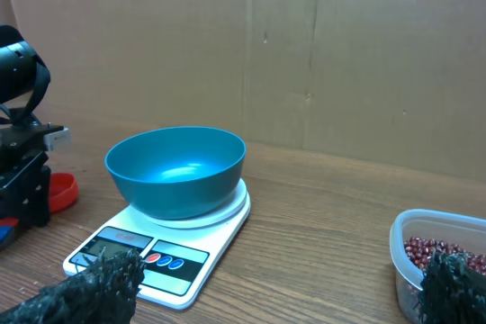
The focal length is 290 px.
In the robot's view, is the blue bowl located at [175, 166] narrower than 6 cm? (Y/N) N
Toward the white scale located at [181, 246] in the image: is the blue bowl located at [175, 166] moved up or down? down
